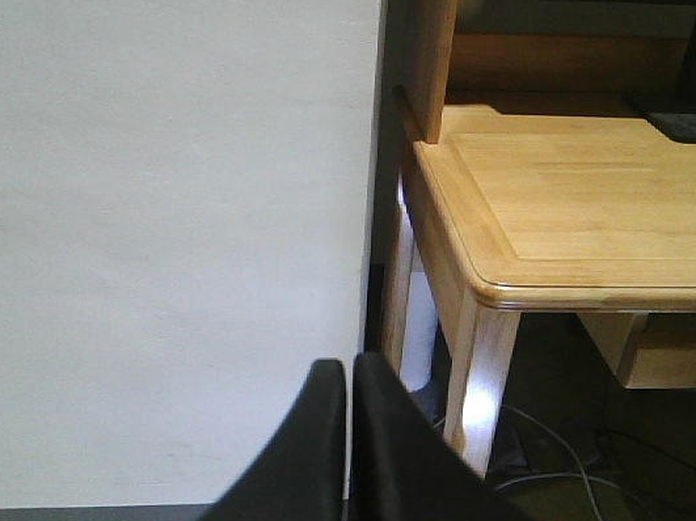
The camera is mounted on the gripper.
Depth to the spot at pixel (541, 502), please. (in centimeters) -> ~122.9 cm
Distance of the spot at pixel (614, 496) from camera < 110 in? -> Yep
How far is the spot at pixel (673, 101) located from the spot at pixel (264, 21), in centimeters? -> ~58.5 cm
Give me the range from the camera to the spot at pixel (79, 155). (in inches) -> ~28.5 in
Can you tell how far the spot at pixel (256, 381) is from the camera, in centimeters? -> ~91.0 cm
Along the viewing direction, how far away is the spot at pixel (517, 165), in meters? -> ~0.707 m
